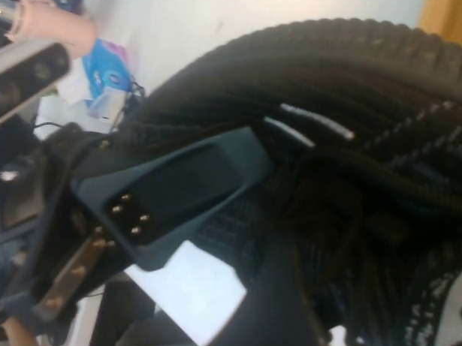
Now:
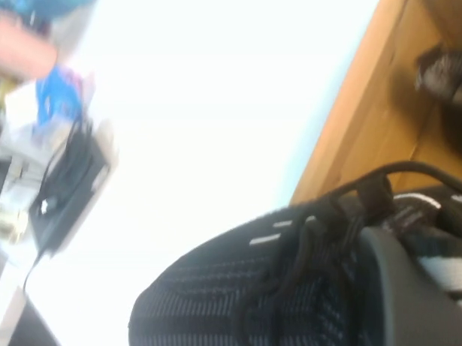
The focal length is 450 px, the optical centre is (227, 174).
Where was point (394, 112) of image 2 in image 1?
out of view
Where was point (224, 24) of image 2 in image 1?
out of view
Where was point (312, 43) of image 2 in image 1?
out of view
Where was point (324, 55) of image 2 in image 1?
out of view
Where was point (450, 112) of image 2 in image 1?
out of view
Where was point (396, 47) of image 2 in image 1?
out of view
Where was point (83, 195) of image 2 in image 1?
hidden
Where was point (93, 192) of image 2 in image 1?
hidden
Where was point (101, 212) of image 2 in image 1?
hidden
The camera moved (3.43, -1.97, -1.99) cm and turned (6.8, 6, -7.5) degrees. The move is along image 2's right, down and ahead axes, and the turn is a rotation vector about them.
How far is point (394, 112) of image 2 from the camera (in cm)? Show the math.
Same point in image 1: out of view, so can't triangulate
Depth by eye: about 36.4 cm
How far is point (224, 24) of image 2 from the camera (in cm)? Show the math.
Same point in image 1: out of view, so can't triangulate
Depth by eye: about 69.6 cm
